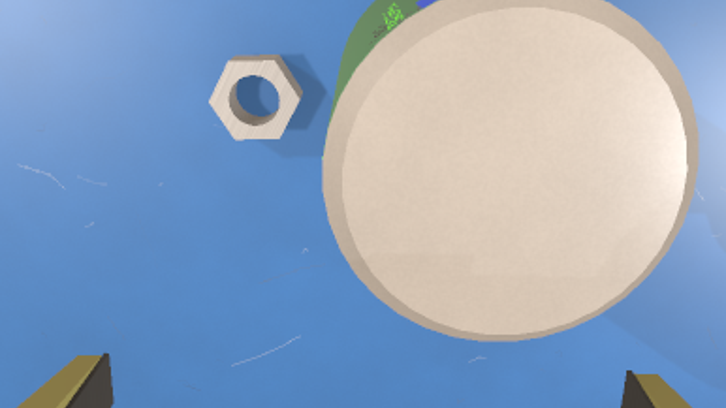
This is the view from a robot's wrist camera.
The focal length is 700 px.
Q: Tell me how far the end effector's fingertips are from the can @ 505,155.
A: 5.0 cm
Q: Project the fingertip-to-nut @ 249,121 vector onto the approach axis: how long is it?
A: 12.0 cm
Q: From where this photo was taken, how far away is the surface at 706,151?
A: 24.7 cm
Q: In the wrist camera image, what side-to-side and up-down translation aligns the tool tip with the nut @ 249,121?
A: 4.1 cm left, 2.3 cm up
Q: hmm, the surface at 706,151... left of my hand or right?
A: right
